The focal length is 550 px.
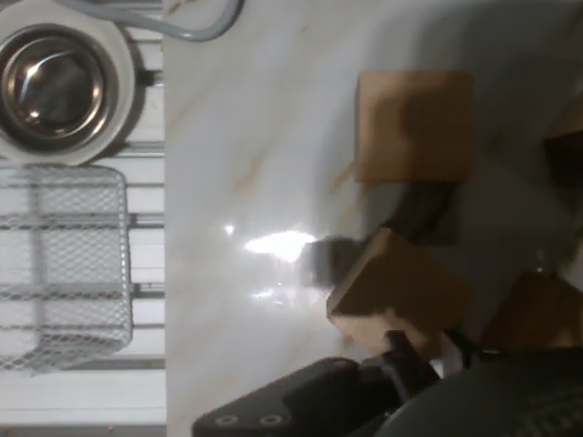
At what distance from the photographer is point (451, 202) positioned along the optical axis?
347 millimetres

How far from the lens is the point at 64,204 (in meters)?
0.363

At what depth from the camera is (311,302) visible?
1.164 ft

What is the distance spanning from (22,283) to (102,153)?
0.098 m

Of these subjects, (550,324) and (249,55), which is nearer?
(550,324)

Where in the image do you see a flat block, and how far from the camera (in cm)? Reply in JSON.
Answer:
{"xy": [414, 125], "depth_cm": 28.8}

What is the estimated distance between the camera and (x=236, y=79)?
0.353 m

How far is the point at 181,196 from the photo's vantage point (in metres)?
0.358

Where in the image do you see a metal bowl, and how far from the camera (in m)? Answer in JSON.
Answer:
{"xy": [43, 79], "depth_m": 0.349}

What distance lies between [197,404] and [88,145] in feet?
0.584

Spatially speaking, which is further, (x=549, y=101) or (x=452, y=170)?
(x=549, y=101)

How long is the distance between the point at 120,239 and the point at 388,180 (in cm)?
17.9

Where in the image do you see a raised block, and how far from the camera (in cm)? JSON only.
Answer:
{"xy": [397, 291], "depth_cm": 29.3}

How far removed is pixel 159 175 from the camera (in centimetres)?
36.1

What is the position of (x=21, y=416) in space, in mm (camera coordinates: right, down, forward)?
(-175, 129, 370)

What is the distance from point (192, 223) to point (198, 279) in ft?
0.119

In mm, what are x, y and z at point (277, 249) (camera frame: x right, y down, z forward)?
(-9, 20, 355)

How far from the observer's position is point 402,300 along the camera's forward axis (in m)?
0.293

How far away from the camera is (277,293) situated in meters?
0.356

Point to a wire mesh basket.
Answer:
[49,261]
